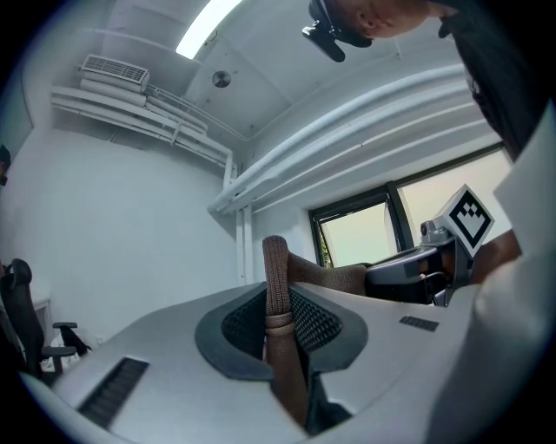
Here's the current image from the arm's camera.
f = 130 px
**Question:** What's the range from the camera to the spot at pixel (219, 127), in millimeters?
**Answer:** Depth: 1861 millimeters.

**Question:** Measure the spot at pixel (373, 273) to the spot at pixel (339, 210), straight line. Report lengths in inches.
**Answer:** Around 53.3 inches, point to point.

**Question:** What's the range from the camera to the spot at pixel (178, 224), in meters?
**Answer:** Maybe 1.429 meters.

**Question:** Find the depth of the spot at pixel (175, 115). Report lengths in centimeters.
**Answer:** 115.4 centimeters or so.

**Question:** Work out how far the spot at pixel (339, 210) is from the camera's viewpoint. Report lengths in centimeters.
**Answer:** 136.2 centimeters from the camera.

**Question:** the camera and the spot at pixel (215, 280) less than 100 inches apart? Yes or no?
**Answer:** yes

